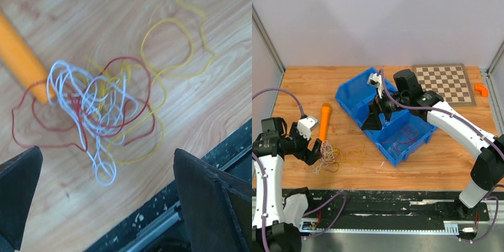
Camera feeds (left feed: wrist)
how much do we shift the wrist sideways to center the fingers on the black table edge rail near (235, 144)
1. right: 18.2 cm 2. left: 18.2 cm
=> 1.
gripper pushed 20 cm where it points... still short of the black table edge rail near (235, 144)?
1. Yes 2. No
=> 2.
